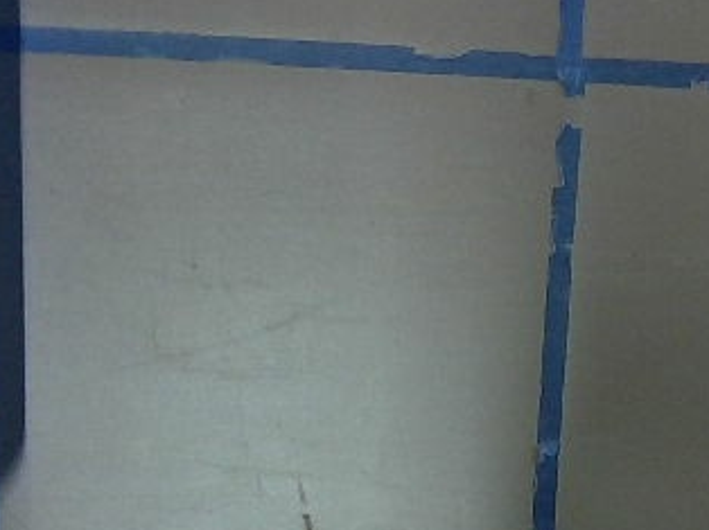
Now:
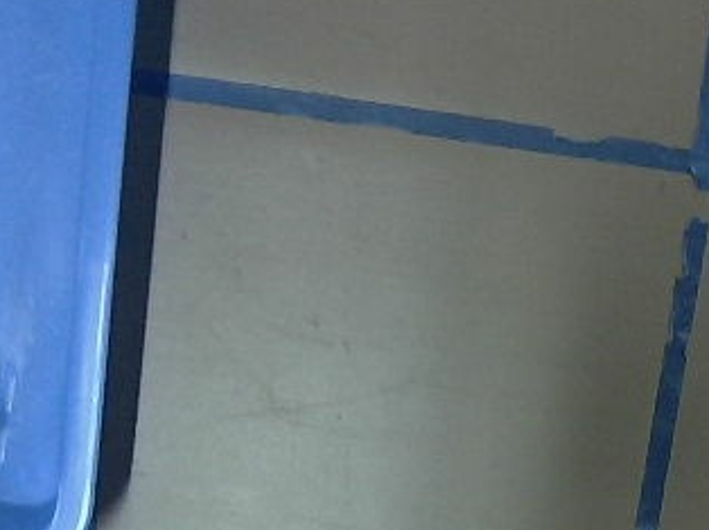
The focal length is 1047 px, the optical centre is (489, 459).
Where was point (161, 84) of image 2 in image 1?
[13, 38]
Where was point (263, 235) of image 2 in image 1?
[131, 181]
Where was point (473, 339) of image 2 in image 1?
[354, 268]
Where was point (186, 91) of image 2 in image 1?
[39, 42]
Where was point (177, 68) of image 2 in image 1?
[28, 20]
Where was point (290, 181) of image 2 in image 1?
[152, 123]
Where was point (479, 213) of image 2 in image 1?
[347, 138]
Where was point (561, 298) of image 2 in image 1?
[438, 219]
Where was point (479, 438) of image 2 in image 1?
[371, 368]
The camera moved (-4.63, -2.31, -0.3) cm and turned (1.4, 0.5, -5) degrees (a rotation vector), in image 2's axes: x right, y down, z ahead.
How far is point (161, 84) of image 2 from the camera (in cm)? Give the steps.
Same point in image 1: (13, 38)
Lens distortion: small
Corrected for the turn = (13, 38) rotated by (-1.4, -0.5, 5) degrees = (44, 26)
Shift in x = 44 - 161 = -117 px
Pixels from centre = 44 - 489 = -445 px
Depth = (focal length * move right - pixels from centre * move ahead) / shift = (1047 * (-4.63) - (-445) * (-0.3)) / (-117) = (-4847.61 - 133.5) / (-117) = -4981.11 / (-117) = 42.6 cm
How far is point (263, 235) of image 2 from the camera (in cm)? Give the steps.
Same point in image 1: (131, 181)
Lens distortion: small
Corrected for the turn = (131, 181) rotated by (-1.4, -0.5, 5) degrees = (148, 177)
Shift in x = 148 - 263 = -115 px
Pixels from centre = 148 - 489 = -341 px
Depth = (focal length * move right - pixels from centre * move ahead) / shift = (1047 * (-4.63) - (-341) * (-0.3)) / (-115) = (-4847.61 - 102.3) / (-115) = -4949.91 / (-115) = 43.0 cm
